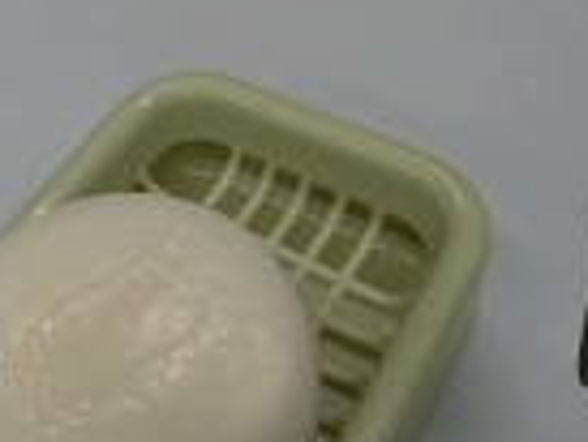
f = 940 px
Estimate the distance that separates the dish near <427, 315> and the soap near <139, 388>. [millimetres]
around 57 mm

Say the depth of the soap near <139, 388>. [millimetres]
around 141 mm

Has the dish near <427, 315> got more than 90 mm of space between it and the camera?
yes

